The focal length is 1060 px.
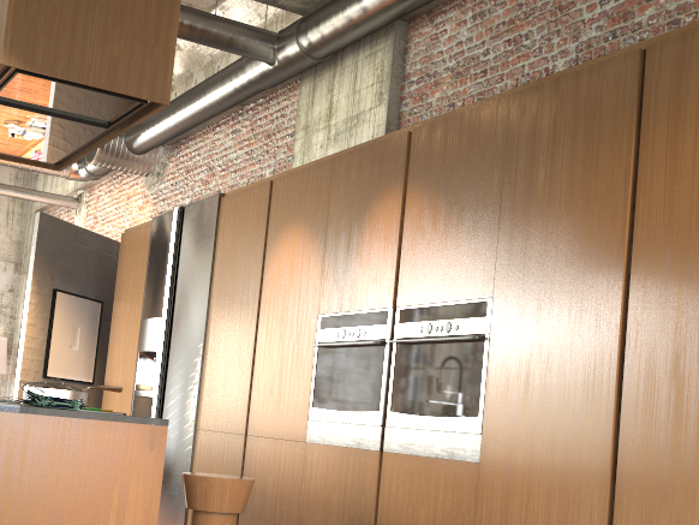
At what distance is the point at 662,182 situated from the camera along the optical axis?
4.31 m

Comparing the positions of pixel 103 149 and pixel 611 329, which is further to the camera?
pixel 103 149

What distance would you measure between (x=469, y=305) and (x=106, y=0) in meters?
2.25

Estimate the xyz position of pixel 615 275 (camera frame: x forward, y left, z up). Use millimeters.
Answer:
(4442, -1107, -57)

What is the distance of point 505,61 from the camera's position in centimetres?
695

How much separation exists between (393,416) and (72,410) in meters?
2.00

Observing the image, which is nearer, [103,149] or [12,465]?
[12,465]

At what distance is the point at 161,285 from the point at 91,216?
5.98 meters

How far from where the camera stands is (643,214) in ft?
14.3

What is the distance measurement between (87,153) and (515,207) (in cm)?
210

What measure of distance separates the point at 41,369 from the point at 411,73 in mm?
4953

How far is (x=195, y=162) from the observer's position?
11.6m

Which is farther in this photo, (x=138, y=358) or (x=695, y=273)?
(x=138, y=358)

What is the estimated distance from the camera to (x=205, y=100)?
10.2 metres

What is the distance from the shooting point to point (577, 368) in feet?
14.9

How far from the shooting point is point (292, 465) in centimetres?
663

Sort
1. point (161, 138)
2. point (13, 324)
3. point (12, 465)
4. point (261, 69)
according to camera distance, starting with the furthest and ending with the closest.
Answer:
point (13, 324) → point (161, 138) → point (261, 69) → point (12, 465)

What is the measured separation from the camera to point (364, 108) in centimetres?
824

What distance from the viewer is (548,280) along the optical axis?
4804 millimetres

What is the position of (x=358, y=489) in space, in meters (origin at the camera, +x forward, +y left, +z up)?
(5.90, -0.05, -1.27)

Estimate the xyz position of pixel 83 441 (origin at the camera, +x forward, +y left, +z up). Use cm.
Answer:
(394, 100, -67)

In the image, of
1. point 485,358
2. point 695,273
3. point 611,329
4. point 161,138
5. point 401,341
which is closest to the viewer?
point 695,273

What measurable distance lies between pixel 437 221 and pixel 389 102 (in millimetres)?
2497
